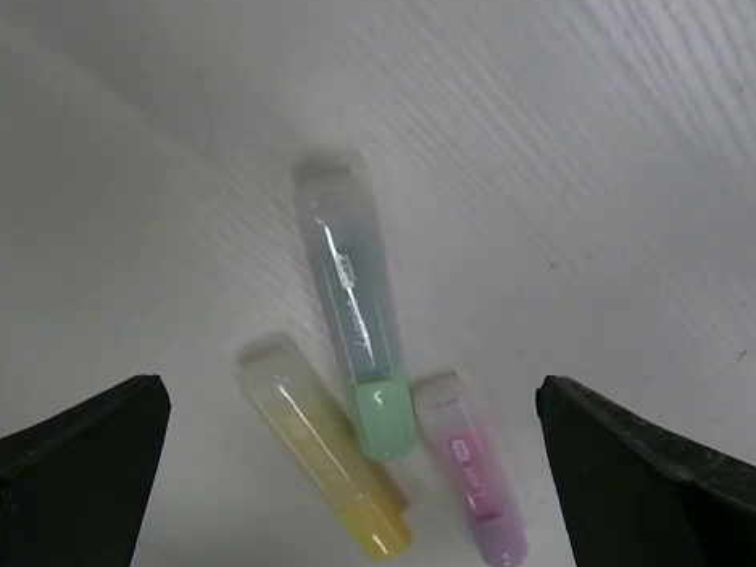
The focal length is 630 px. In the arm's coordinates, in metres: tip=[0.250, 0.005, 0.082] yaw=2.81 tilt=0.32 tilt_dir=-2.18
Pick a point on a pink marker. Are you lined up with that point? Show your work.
Pink marker: pixel (456, 438)
Spot straight below the gripper: (341, 264)
Offset right in the picture ≈ 0.042 m
Offset up in the picture ≈ -0.080 m
Picture right, in the arm's axes = (cos(yaw), sin(yaw)) = (cos(2.81), sin(2.81)) = (-0.946, 0.326)
Picture up, in the arm's axes = (-sin(yaw), cos(yaw)) = (-0.326, -0.946)
Move = offset right × picture right + offset up × picture up = 0.042 × (-0.946, 0.326) + (-0.080) × (-0.326, -0.946) = (-0.014, 0.089) m
Goal = tip + move = (0.250, 0.005) + (-0.014, 0.089) = (0.236, 0.094) m
Distance to move = √((-0.014)² + 0.089²) = 0.090 m
Lined up (within 0.02 m)? 0.090 ≥ 0.02, so no
